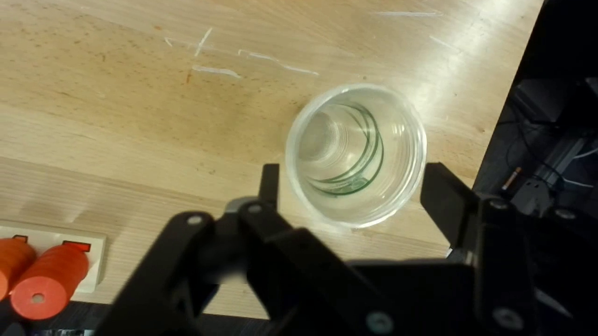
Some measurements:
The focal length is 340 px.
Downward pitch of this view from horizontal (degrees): 70 deg
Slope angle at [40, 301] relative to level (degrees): 1 deg
